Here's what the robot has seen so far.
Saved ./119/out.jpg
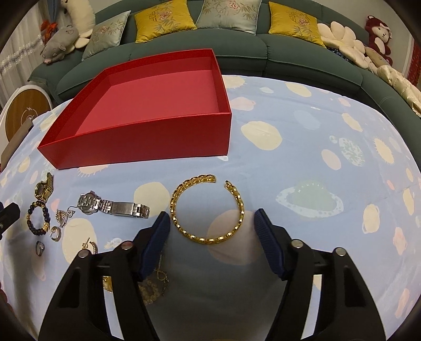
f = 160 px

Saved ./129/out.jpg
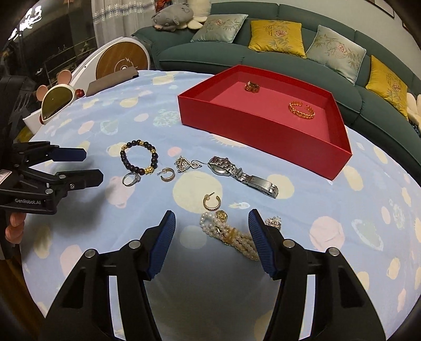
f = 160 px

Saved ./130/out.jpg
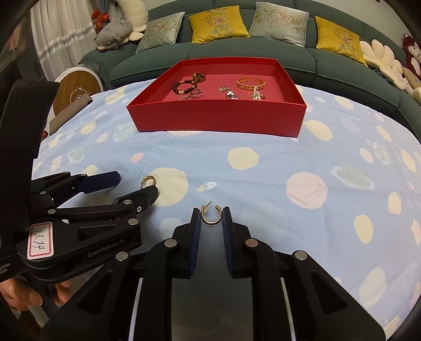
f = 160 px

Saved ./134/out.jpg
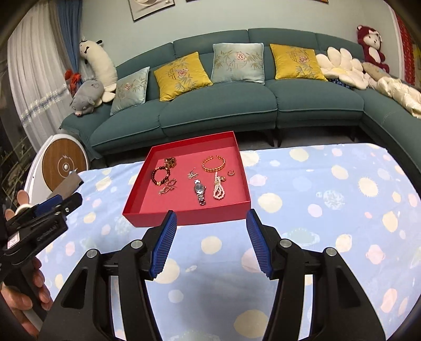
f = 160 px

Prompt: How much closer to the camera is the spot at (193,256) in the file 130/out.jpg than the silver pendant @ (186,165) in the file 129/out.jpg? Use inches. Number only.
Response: 4.6

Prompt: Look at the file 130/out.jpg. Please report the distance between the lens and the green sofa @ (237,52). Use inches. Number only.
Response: 26.6

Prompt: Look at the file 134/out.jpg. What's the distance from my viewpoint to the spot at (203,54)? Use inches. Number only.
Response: 46.0

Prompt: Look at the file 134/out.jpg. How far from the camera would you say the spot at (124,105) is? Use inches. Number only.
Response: 47.3

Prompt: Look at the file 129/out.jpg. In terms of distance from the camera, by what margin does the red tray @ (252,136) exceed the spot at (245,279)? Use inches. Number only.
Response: 3.3

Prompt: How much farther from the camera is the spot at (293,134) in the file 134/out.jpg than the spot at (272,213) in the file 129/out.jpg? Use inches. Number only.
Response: 37.4

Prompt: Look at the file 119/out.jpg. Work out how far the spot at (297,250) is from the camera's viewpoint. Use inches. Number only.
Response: 2.6

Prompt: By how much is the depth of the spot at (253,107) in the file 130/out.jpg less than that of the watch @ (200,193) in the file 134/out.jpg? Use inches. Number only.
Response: 6.3

